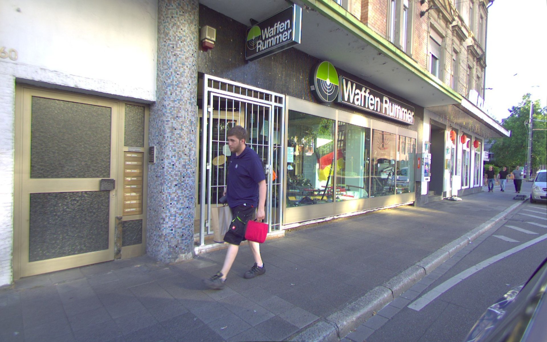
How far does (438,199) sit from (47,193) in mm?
13254

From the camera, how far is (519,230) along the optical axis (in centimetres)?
699

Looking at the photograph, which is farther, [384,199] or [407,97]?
[407,97]

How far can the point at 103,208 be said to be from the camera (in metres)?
3.89

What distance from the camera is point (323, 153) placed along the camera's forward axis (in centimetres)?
792

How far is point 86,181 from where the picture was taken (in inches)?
148

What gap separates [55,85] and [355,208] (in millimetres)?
6529

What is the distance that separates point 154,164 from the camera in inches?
167

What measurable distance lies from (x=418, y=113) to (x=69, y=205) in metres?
10.8

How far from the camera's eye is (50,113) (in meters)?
3.46

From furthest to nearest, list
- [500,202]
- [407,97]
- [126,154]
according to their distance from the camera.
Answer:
[500,202] → [407,97] → [126,154]

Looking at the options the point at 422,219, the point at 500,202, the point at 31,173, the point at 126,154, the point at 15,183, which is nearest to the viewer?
the point at 15,183

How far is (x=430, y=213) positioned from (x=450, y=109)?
204 inches

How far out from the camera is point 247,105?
19.6ft

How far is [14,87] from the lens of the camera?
10.1ft

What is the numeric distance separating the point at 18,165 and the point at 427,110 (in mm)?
12306

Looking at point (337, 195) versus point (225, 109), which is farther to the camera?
point (337, 195)

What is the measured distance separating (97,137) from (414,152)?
10155mm

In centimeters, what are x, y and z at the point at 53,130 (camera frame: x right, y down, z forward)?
(-267, -44, 349)

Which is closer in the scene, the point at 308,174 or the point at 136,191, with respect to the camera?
the point at 136,191

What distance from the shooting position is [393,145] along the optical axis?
36.3 feet

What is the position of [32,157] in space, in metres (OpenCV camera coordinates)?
(-2.80, -0.12, 3.33)

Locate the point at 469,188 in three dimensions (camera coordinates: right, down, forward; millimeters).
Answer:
(11579, 1169, 16364)
